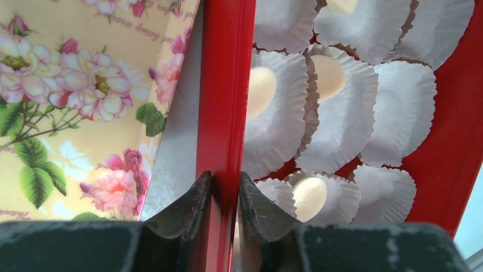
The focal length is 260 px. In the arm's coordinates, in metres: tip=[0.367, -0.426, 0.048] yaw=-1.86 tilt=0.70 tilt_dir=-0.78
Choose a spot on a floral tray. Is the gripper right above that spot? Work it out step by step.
Floral tray: pixel (75, 60)
Going straight down, the gripper lands at: (205, 158)
Offset right in the picture ≈ -0.070 m
Offset up in the picture ≈ 0.065 m
Picture right, in the arm's axes = (cos(yaw), sin(yaw)) = (cos(-1.86), sin(-1.86)) = (-0.285, -0.958)
Picture up, in the arm's axes = (-sin(yaw), cos(yaw)) = (0.958, -0.285)
Move = offset right * picture right + offset up * picture up = -0.070 * (-0.285, -0.958) + 0.065 * (0.958, -0.285) = (0.082, 0.049) m
Target = tip + move = (0.367, -0.426) + (0.082, 0.049) = (0.449, -0.377) m
Length of the move = sqrt(0.082^2 + 0.049^2) = 0.096 m
Lined up (within 0.02 m)? 0.096 >= 0.02, so no
